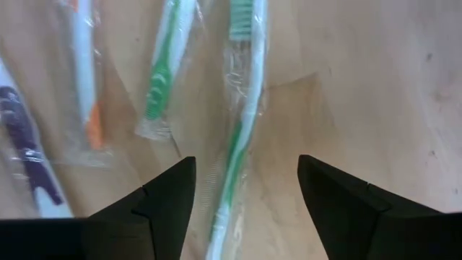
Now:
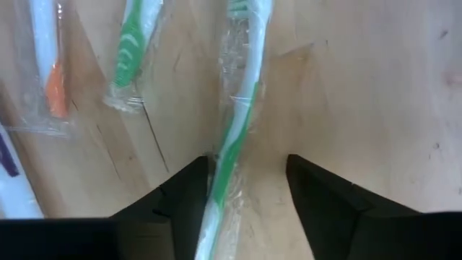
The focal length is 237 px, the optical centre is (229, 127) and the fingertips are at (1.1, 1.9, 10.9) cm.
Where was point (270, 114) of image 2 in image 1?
[282, 133]
